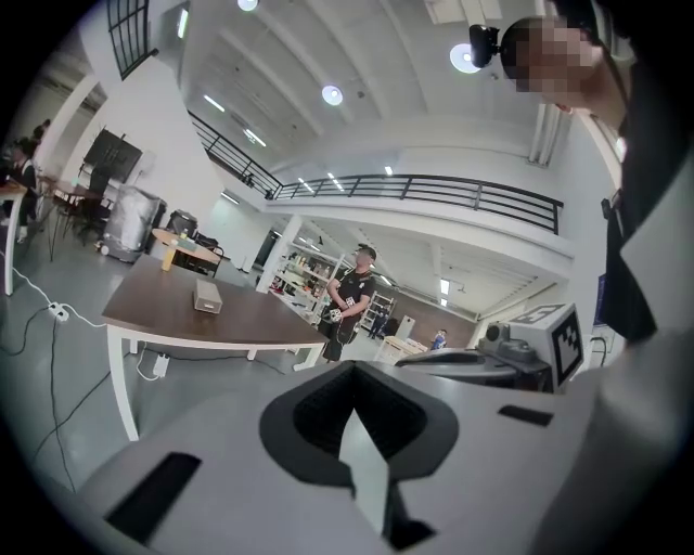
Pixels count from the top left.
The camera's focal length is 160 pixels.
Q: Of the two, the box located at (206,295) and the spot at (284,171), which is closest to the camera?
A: The box located at (206,295), by the look of it.
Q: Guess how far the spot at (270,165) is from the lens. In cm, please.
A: 698.8 cm, roughly.
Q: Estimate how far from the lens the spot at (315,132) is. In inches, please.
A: It's about 192.1 in away.
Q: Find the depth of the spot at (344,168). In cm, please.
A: I'd say 529.2 cm.
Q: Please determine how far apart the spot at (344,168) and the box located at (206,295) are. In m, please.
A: 6.207 m
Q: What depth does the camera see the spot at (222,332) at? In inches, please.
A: I'd estimate 22.5 in.
